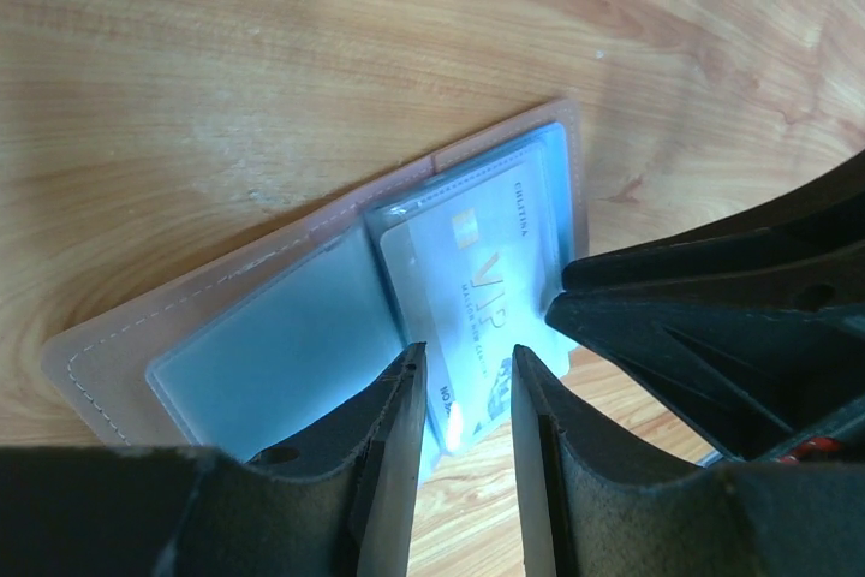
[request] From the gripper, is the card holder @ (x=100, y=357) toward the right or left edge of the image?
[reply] left
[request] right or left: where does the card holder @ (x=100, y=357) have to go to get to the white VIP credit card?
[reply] right
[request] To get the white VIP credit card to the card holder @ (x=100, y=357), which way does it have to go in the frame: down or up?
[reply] down
